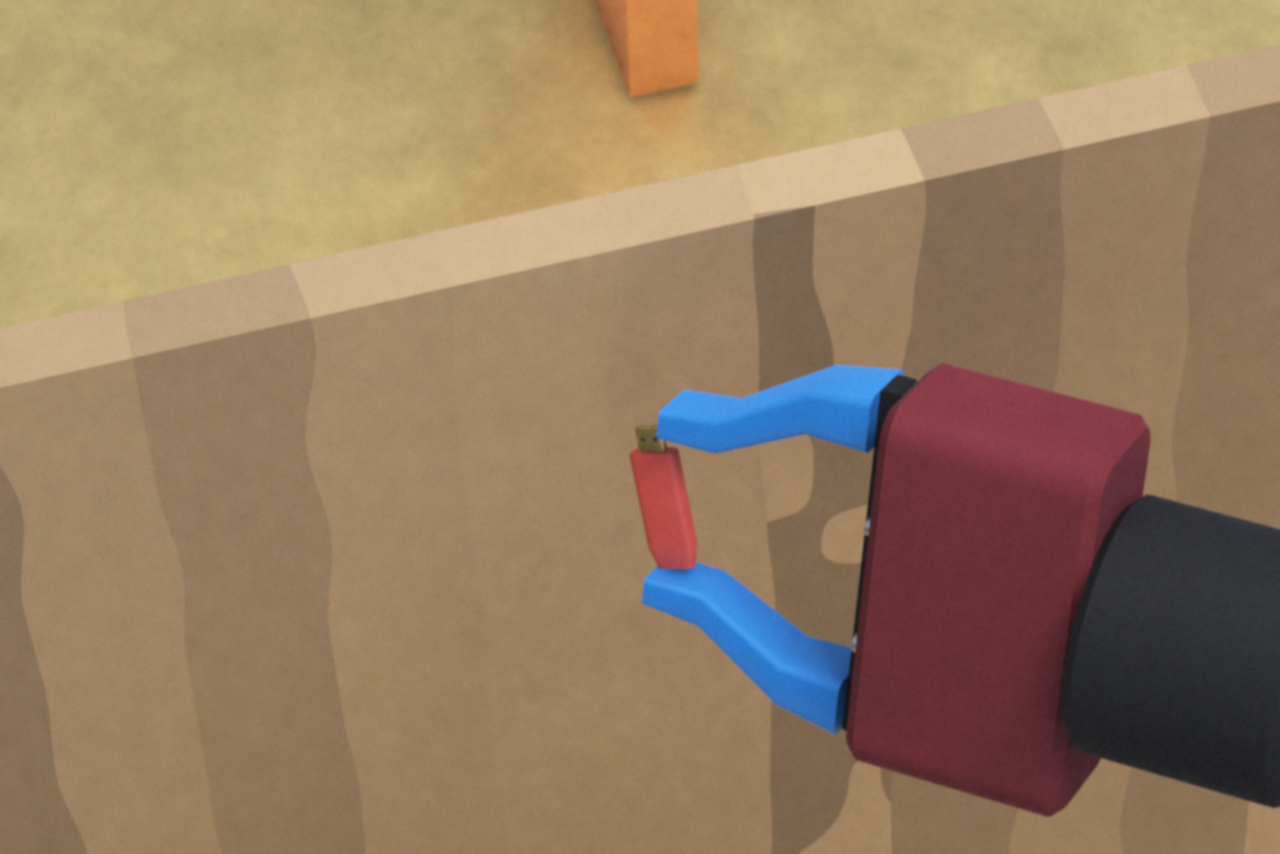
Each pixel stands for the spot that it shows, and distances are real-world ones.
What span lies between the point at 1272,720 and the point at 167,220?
60.35 inches

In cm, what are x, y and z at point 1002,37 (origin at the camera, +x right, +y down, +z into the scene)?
(21.5, -23.1, 261.0)

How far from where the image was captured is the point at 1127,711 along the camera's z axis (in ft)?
3.588

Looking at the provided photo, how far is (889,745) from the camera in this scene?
1.141m

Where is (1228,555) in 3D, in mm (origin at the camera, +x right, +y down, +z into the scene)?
(146, 32, 1092)

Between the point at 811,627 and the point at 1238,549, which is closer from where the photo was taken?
the point at 1238,549

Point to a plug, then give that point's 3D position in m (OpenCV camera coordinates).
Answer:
(663, 501), at (0.006, 0.020, 1.166)

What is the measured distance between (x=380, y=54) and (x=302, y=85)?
2.02 inches

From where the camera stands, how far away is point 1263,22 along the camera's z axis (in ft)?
8.572

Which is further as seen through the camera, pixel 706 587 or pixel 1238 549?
pixel 706 587

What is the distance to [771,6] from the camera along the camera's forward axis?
2.630 m

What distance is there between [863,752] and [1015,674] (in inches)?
2.05

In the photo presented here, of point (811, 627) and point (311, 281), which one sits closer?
point (311, 281)

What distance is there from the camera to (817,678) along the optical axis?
45.56 inches

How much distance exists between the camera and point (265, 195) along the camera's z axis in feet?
8.355

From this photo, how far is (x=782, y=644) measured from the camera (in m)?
1.168

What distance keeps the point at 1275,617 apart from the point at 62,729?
38.3 centimetres

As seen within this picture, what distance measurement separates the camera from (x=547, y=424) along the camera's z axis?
4.039 feet
